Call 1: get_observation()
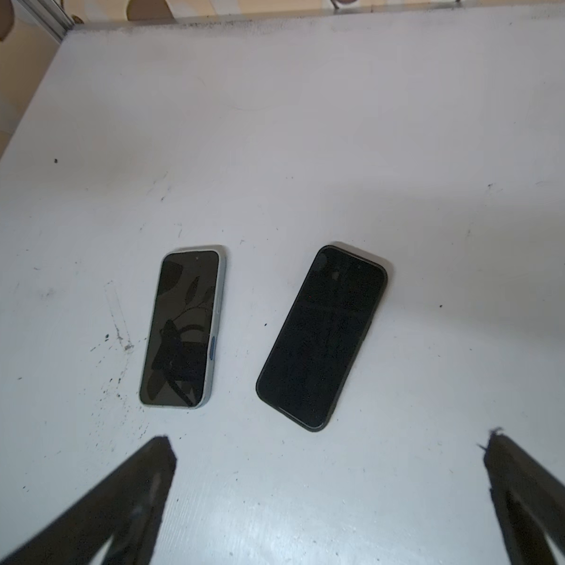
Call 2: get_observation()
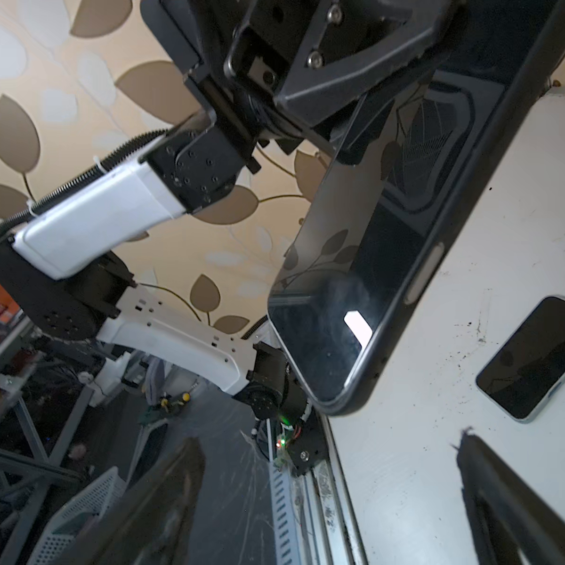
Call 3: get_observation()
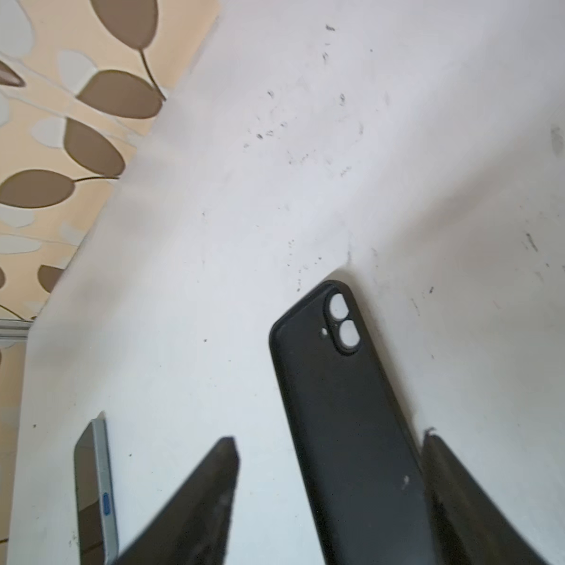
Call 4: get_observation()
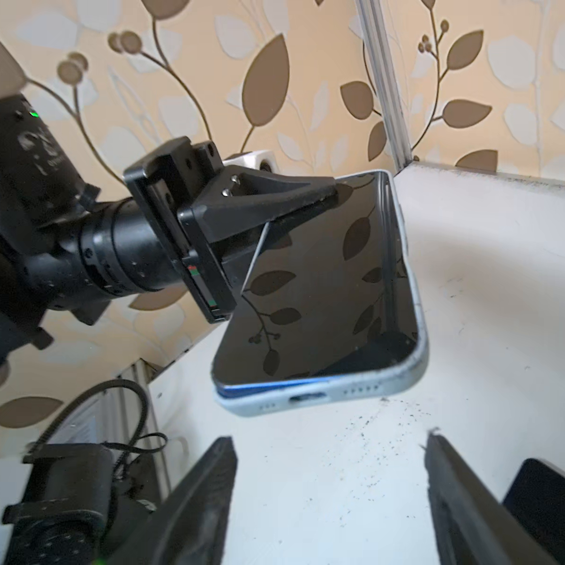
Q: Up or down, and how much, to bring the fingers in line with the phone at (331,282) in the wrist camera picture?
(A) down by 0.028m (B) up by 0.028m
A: B
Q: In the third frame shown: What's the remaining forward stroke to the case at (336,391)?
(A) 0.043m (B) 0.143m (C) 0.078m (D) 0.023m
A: C
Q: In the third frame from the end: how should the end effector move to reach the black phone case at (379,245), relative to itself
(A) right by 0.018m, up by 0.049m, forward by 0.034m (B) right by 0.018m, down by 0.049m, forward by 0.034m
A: A
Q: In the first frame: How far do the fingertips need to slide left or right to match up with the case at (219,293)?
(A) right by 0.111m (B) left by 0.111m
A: B
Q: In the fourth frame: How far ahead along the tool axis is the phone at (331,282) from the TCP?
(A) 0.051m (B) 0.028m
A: A
